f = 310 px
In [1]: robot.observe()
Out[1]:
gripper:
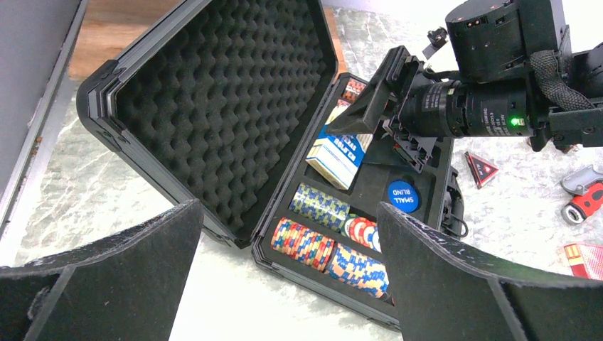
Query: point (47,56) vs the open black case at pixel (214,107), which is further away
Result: Point (47,56).
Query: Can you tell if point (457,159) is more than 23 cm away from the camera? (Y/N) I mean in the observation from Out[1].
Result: Y.
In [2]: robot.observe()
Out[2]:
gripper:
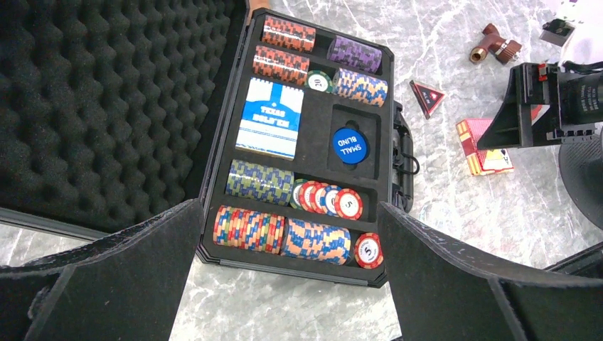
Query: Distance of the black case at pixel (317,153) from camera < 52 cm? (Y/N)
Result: Y.
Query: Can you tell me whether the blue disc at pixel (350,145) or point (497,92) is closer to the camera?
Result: The blue disc at pixel (350,145).
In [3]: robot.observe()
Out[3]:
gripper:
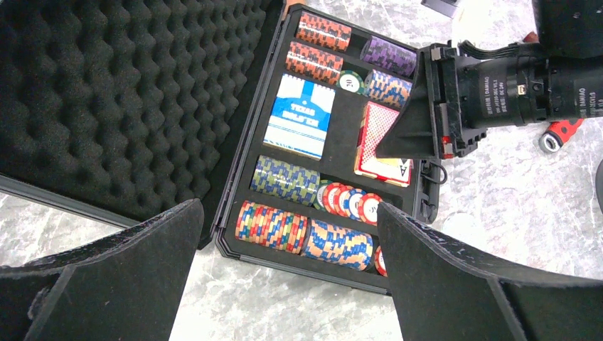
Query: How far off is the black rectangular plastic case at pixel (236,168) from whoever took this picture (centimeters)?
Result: Approximately 31.7 cm.
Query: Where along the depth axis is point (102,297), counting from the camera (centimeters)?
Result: Approximately 7.5 cm.
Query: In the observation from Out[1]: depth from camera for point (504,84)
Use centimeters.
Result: Approximately 25.2 cm.
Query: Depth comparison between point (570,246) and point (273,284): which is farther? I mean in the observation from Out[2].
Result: Point (570,246).
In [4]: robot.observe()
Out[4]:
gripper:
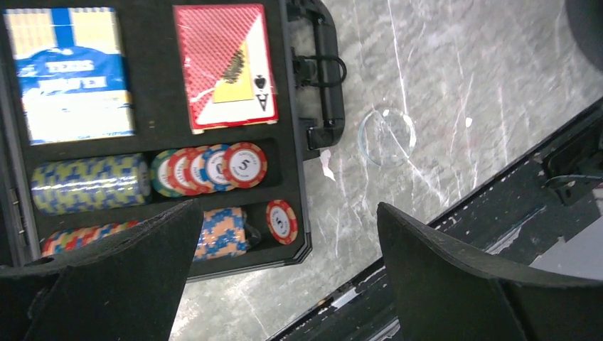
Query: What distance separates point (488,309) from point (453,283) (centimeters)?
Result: Approximately 1.4 cm.
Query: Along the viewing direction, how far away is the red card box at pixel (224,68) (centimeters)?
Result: Approximately 23.1 cm.
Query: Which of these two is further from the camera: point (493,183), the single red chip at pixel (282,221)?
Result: Point (493,183).
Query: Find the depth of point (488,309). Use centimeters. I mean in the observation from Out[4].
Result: Approximately 6.1 cm.
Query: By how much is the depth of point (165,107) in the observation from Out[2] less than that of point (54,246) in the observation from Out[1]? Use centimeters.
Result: 5.7 cm.
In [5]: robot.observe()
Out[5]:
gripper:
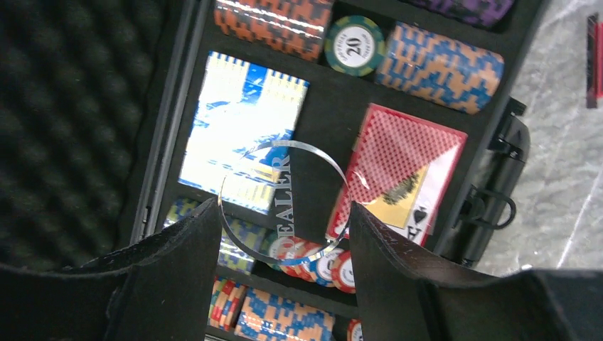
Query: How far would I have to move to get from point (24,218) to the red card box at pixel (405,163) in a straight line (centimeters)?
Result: Approximately 24.1 cm.
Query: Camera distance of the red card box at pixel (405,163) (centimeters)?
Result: Approximately 19.8 cm.
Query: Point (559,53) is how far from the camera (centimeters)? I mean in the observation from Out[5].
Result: Approximately 23.8 cm.
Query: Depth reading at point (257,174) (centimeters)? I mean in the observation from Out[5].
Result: Approximately 20.4 cm.
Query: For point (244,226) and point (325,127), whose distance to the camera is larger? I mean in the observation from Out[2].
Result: Point (325,127).
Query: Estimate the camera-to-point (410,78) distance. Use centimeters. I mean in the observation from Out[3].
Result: Approximately 41.5 cm.
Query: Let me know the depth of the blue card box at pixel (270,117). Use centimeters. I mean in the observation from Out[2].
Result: Approximately 34.9 cm.
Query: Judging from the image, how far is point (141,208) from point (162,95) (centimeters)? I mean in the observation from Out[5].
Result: Approximately 8.1 cm.
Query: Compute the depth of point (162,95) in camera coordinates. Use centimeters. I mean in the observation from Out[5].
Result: Approximately 20.1 cm.
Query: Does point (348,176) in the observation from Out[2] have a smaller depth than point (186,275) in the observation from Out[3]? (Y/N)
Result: N.
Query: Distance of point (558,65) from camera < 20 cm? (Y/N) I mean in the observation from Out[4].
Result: N.
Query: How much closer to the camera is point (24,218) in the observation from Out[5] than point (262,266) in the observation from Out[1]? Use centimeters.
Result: 16.4 cm.
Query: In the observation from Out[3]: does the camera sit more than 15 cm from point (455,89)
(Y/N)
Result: Y.
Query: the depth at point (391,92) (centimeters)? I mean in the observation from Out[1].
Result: Approximately 33.0 cm.
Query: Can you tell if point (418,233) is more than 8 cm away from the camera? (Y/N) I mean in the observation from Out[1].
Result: Y.
